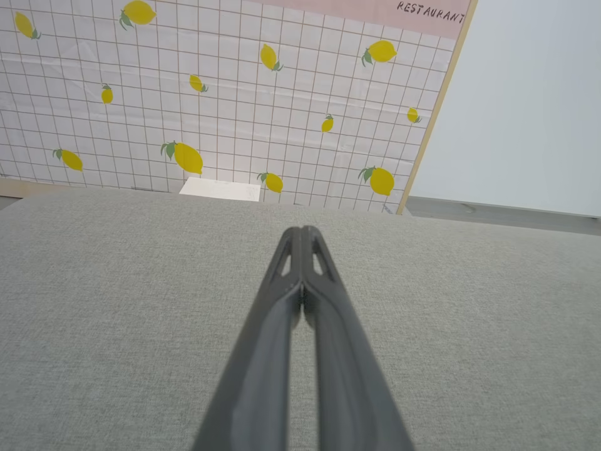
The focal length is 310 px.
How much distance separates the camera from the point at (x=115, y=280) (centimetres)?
About 28 cm
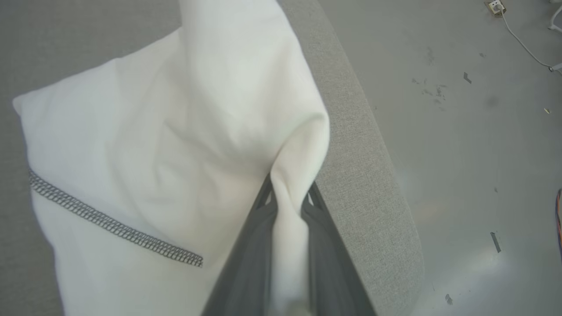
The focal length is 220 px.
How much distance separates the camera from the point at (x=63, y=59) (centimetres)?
About 16 cm
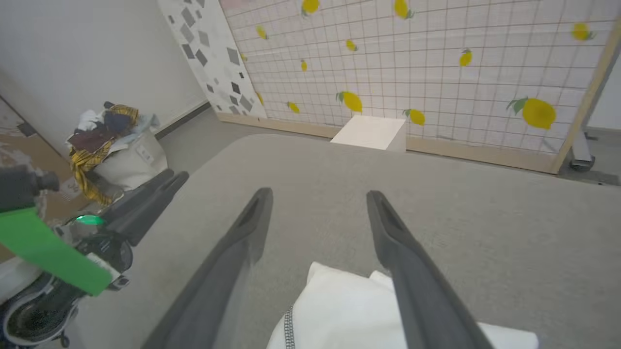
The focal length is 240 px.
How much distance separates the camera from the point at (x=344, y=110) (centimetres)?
About 104 cm
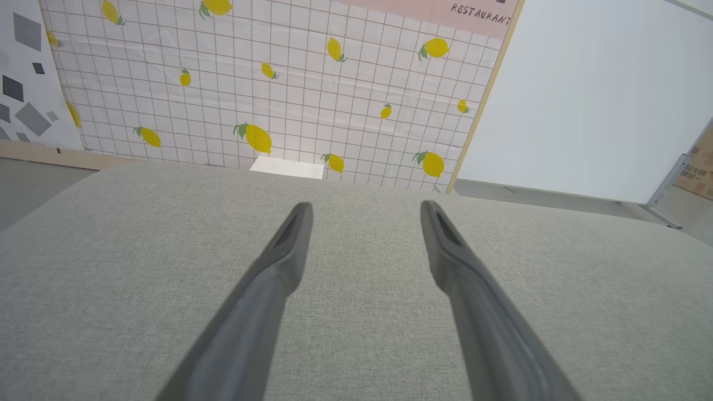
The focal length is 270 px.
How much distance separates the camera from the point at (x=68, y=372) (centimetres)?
About 16 cm
